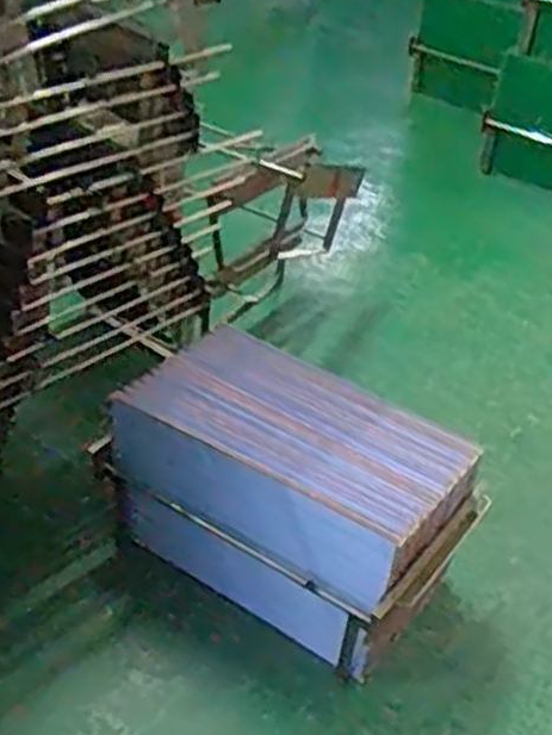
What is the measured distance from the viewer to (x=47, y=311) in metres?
1.963

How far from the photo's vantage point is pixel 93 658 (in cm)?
170.5

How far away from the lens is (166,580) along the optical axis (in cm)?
177.5

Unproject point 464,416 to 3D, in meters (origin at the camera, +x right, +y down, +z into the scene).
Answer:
(0.475, 0.126, 2.398)

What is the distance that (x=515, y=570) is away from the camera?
77.97 inches

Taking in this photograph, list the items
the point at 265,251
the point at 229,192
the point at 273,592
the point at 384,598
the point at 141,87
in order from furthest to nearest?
the point at 265,251, the point at 229,192, the point at 141,87, the point at 273,592, the point at 384,598

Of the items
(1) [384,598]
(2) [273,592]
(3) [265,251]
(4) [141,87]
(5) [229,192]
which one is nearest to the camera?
(1) [384,598]

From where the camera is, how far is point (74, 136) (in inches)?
72.81

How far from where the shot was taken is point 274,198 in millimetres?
2363

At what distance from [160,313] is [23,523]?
60.9 centimetres

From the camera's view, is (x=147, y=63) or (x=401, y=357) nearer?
(x=147, y=63)

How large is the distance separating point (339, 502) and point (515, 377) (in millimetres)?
1069

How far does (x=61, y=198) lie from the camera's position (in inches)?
73.68

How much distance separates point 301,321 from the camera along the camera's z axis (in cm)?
267.0

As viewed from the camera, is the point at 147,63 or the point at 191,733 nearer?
the point at 191,733

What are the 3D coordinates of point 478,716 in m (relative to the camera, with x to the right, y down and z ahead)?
(0.365, 0.627, 1.646)

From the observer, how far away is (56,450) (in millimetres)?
2138

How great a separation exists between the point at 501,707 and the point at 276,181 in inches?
52.04

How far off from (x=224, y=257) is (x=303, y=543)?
881mm

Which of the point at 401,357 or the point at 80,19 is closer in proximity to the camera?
the point at 80,19

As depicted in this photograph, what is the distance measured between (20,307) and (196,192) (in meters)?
0.474

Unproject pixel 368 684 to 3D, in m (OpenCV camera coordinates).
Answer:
(0.169, 0.574, 1.668)
